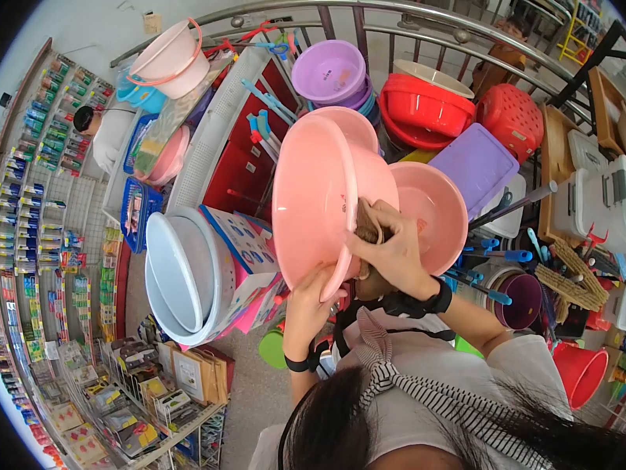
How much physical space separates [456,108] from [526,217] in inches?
23.49

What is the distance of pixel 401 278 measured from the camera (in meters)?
0.27

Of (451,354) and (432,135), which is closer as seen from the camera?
(451,354)

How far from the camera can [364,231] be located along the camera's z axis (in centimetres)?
28.2

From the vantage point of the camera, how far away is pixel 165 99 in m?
0.88

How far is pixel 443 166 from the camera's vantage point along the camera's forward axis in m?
0.76

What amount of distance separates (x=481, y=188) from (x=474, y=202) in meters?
0.07

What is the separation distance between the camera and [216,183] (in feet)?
3.42

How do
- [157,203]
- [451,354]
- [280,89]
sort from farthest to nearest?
[280,89] → [157,203] → [451,354]

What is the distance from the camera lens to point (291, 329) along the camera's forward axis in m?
0.35

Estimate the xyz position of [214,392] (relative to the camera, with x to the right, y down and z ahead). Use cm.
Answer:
(-68.8, 107.4, 128.2)

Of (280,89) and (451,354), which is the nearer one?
(451,354)

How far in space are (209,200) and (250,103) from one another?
0.51 meters

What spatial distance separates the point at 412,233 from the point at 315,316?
19.0 cm

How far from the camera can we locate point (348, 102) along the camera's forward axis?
0.92m

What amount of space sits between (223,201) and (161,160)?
41.0 cm

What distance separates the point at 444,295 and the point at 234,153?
1.08 meters

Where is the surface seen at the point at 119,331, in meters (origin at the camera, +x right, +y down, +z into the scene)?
(-2.066, 1.022, 1.767)

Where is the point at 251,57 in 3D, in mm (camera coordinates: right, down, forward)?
(-303, -827, 872)

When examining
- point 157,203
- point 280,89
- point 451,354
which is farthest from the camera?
point 280,89

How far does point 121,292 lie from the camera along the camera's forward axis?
5.796ft

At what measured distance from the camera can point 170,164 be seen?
802 millimetres

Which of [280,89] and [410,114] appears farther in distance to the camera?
[280,89]
